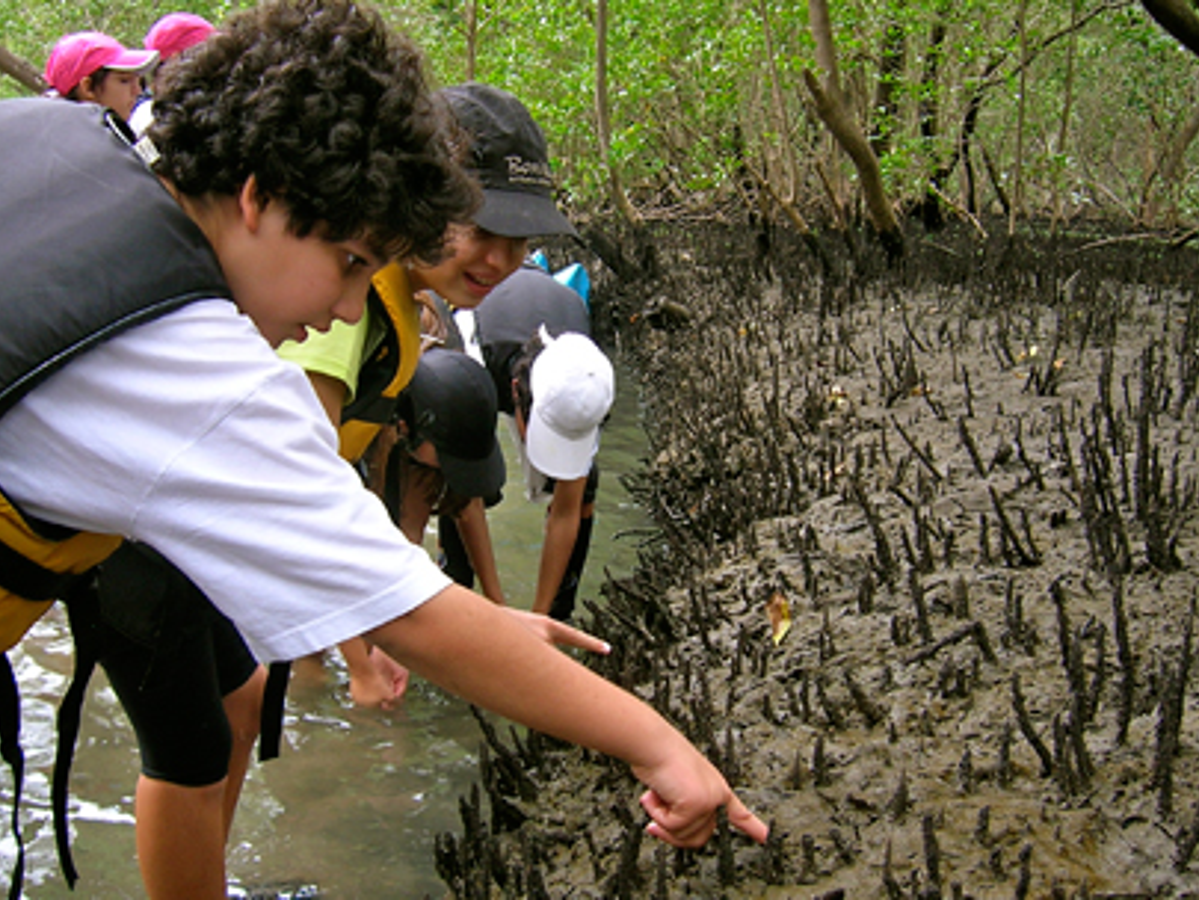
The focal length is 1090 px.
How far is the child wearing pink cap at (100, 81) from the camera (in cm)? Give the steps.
Edge pixels: (48, 55), (142, 89)
Real size ≈ 29.6 cm
Size in pixels = √((142 − 48)² + (89 − 55)²) = 100 px
Distance from the camera = focal length × real size / size in pixels = 1090 × 29.6 / 100 = 322.6 cm
